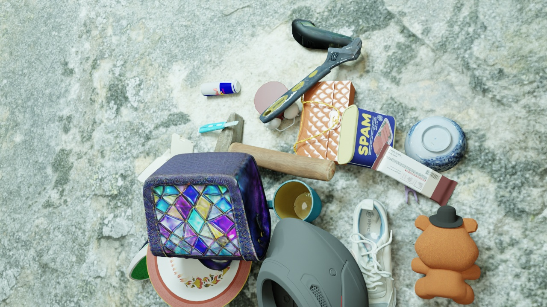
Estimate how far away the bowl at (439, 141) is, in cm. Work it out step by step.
Opposite edges: (404, 143), (466, 143)
Actual span across the view ≈ 11.9 cm
Apparent span = 466 - 404 = 62 px
Focal length ≈ 390 px
Distance from the camera = focal length × actual span / apparent span = 390 × 11.9 / 62 = 74.9 cm
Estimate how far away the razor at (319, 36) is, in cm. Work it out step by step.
Opposite edges: (292, 21), (349, 43)
Actual span across the view ≈ 13.8 cm
Apparent span = √((349 - 292)² + (43 - 21)²) = 61 px
Distance from the camera = focal length × actual span / apparent span = 390 × 13.8 / 61 = 88.2 cm
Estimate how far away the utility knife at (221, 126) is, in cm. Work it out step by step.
Opposite edges: (199, 129), (238, 122)
Actual span across the view ≈ 9.3 cm
Apparent span = √((238 - 199)² + (129 - 122)²) = 40 px
Distance from the camera = focal length × actual span / apparent span = 390 × 9.3 / 40 = 90.7 cm
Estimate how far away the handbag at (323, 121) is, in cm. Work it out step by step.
Opposite edges: (332, 81), (315, 158)
Actual span across the view ≈ 16.7 cm
Apparent span = √((332 - 315)² + (158 - 81)²) = 79 px
Distance from the camera = focal length × actual span / apparent span = 390 × 16.7 / 79 = 82.4 cm
